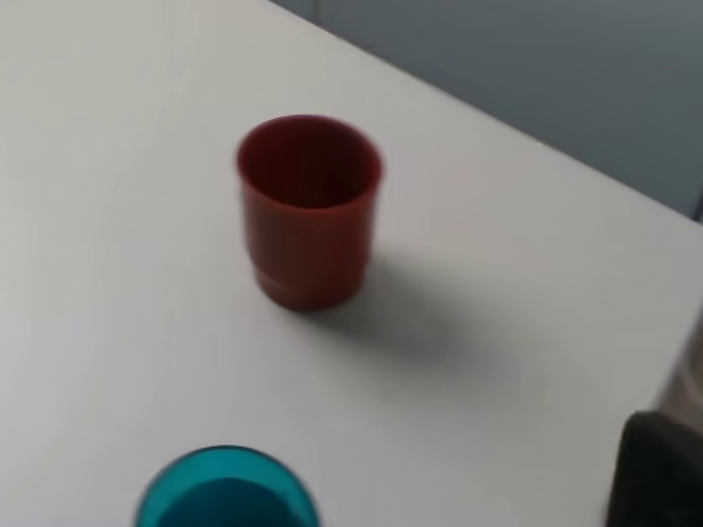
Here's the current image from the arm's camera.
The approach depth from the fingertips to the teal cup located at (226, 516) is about 189 millimetres.
